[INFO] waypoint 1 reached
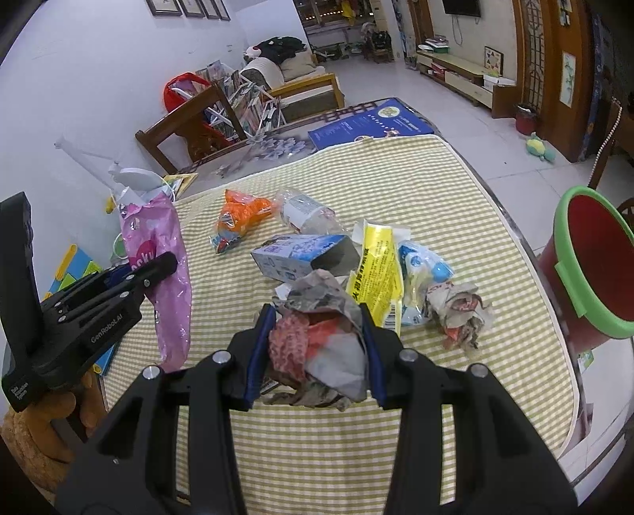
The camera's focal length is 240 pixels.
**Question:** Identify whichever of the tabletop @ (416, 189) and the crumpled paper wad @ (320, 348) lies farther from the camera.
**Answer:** tabletop

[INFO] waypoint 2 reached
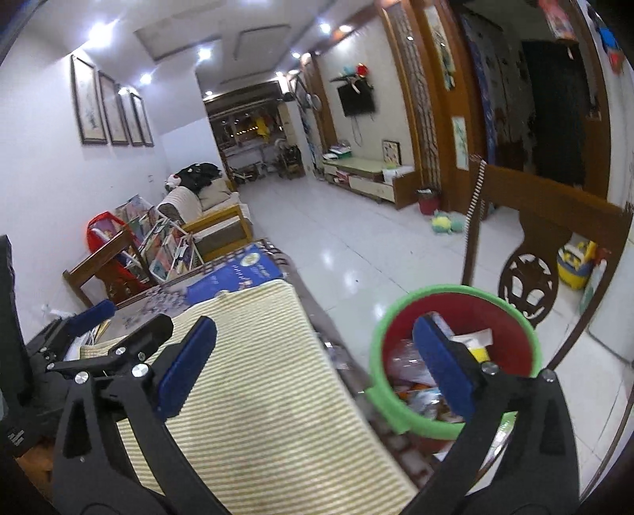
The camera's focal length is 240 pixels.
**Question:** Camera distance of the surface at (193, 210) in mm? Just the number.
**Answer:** 2561

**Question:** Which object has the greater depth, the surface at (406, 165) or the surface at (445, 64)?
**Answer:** surface at (406, 165)

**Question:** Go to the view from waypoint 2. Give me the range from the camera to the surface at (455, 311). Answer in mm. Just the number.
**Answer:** 349

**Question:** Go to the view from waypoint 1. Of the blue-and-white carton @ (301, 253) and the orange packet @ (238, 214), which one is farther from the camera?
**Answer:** orange packet

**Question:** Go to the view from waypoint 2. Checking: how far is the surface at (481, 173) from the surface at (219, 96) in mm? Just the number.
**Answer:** 5303

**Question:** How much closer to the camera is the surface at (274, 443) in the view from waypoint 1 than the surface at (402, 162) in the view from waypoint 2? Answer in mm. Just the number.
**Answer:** 2374

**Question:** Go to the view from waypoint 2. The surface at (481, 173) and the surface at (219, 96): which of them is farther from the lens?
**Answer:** surface at (219, 96)

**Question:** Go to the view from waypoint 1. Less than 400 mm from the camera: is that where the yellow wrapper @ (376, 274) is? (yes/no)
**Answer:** Yes

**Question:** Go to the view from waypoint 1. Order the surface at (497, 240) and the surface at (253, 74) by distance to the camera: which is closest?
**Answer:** surface at (497, 240)

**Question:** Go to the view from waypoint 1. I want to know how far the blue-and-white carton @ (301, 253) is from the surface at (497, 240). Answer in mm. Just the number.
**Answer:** 262

